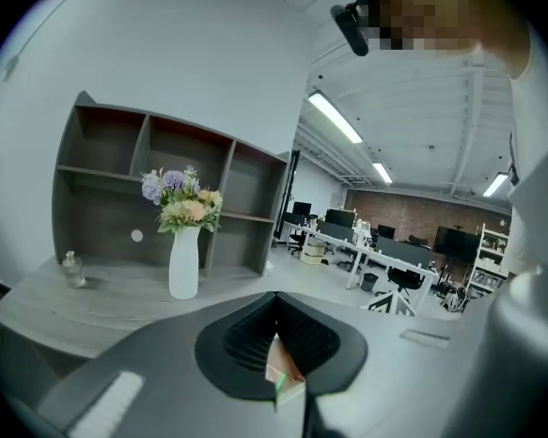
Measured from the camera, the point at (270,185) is 68.5 centimeters away.
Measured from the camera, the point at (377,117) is 165.6 centimeters away.
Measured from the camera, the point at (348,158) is 329.6 centimeters away.
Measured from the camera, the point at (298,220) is 324.2 centimeters away.
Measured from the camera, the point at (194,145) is 48.7 centimeters away.
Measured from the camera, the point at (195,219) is 32.8 centimeters away.
